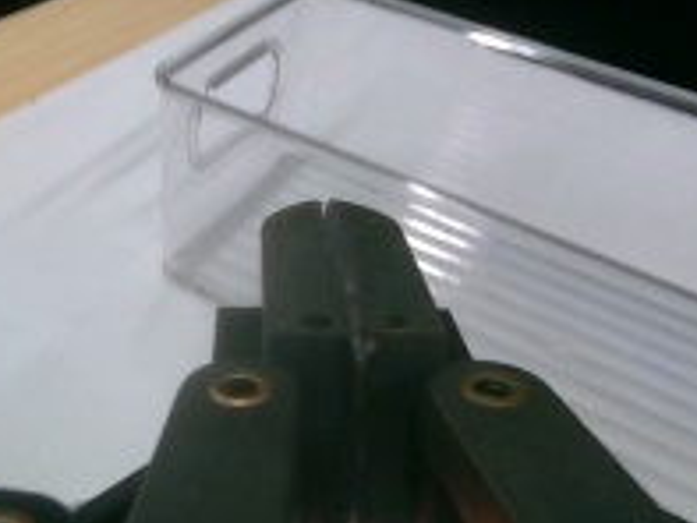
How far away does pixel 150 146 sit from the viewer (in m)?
0.295

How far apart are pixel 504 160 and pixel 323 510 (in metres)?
0.274

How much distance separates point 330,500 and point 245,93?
9.09 inches

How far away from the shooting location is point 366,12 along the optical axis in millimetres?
261

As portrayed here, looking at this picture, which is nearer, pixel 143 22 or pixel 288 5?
pixel 288 5

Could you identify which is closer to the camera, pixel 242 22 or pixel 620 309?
pixel 620 309

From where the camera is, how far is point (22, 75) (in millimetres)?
358

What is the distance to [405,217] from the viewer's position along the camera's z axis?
18.6cm

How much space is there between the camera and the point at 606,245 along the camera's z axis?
29.7 centimetres

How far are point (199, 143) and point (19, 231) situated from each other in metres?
0.084

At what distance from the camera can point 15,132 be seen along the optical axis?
287 mm

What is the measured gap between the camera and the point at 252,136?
194 millimetres

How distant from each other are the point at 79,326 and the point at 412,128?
0.562ft

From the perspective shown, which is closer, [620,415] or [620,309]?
[620,309]

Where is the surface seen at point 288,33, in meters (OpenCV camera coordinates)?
(-0.021, -0.077, 0.254)

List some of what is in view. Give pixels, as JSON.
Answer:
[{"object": "bin", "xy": [631, 256]}]

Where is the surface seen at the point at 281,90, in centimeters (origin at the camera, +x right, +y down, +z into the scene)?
(-2.7, -6.7, 29.7)

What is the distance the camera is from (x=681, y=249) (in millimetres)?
303
